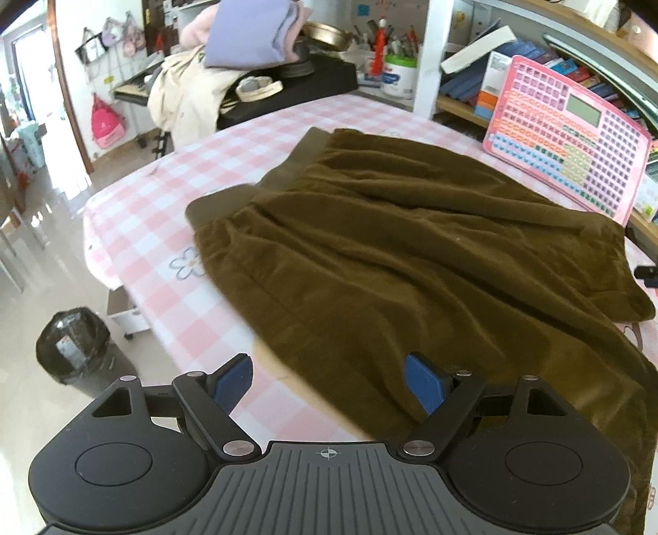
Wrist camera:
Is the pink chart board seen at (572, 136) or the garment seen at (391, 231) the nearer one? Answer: garment
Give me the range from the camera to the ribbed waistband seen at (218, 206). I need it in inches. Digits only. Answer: 10.4
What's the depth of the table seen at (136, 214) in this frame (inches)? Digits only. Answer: 11.8
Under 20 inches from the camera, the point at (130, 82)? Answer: no
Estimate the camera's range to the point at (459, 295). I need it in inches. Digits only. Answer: 9.1
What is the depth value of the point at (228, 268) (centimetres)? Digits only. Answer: 22.9
